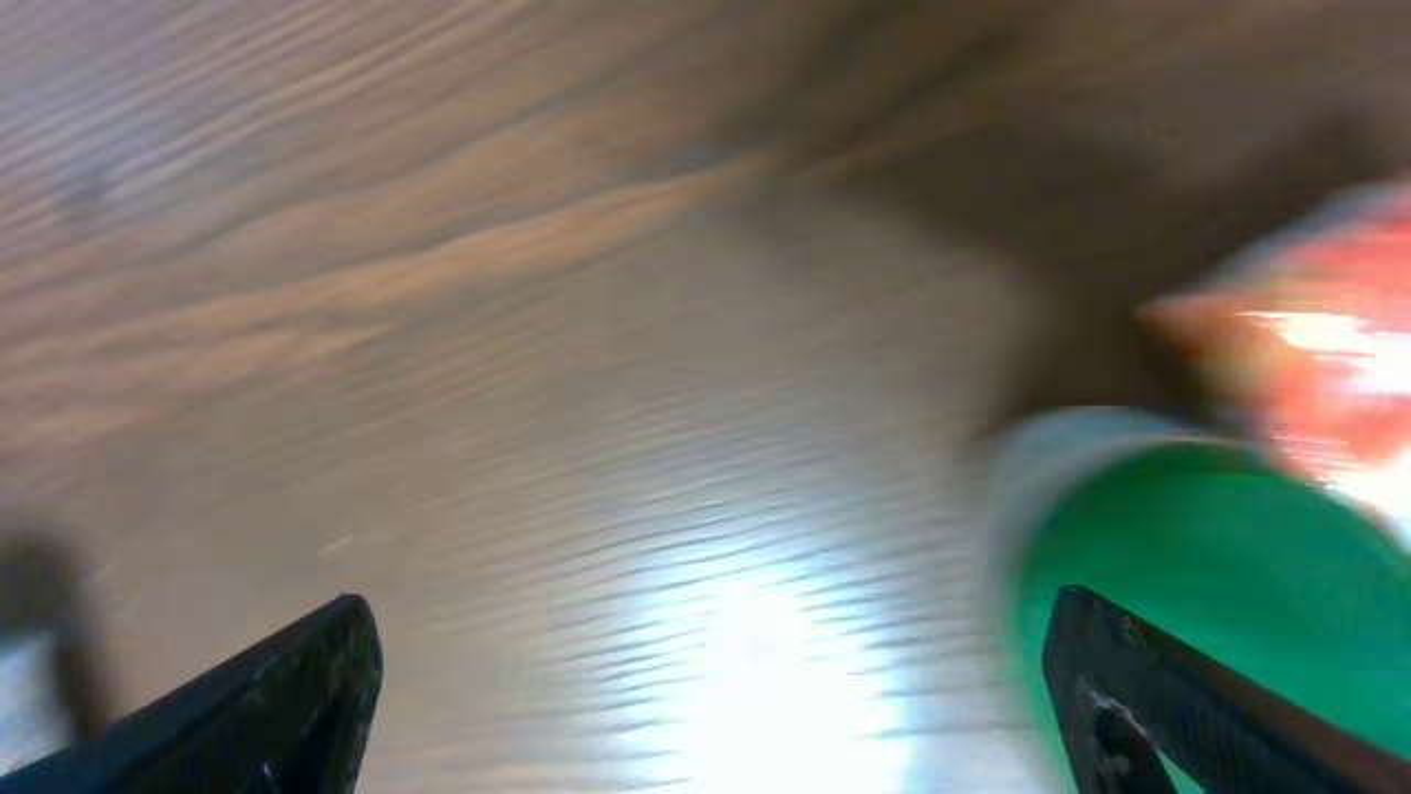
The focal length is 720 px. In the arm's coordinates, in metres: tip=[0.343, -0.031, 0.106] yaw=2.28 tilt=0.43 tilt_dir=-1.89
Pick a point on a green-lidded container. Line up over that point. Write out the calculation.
Green-lidded container: pixel (1149, 510)
Where the gripper would land: (792, 490)
Offset right in the picture ≈ 0.067 m
Offset up in the picture ≈ 0.015 m, ignoring height (the point only appears below the landing spot because of the viewpoint)
Picture right, in the arm's axes = (cos(yaw), sin(yaw)) = (cos(2.28), sin(2.28)) = (-0.651, 0.759)
Picture up, in the arm's axes = (-sin(yaw), cos(yaw)) = (-0.759, -0.651)
Move = offset right * picture right + offset up * picture up = 0.067 * (-0.651, 0.759) + 0.015 * (-0.759, -0.651) = (-0.055, 0.041) m
Goal = tip + move = (0.343, -0.031) + (-0.055, 0.041) = (0.288, 0.010) m
Distance to move = sqrt((-0.055)^2 + 0.041^2) = 0.069 m
Lined up to begin with (within 0.02 m)? 0.069 >= 0.02, so no
